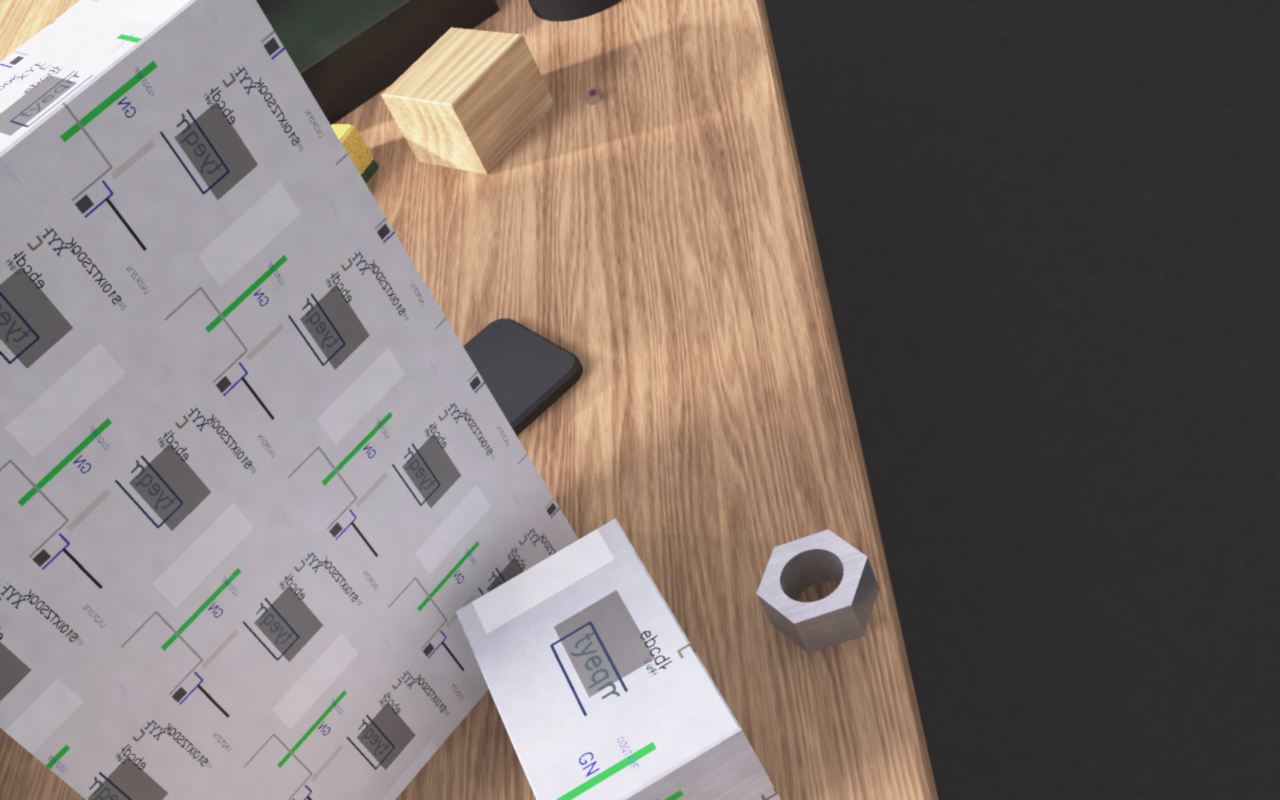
Q: how far away is the block at (469, 99) from the camera in this shot
A: About 0.845 m.
Q: From where the camera stands, is the nut at (825, 613) or the spot at pixel (1157, 406) closer?
A: The nut at (825, 613), it seems.
Q: Tell me how far into the scene the spot at pixel (50, 782) sits, measured from the camera.
A: 0.648 m from the camera.
Q: The spot at pixel (789, 640) is how far from the camera?
A: Approximately 0.563 m.
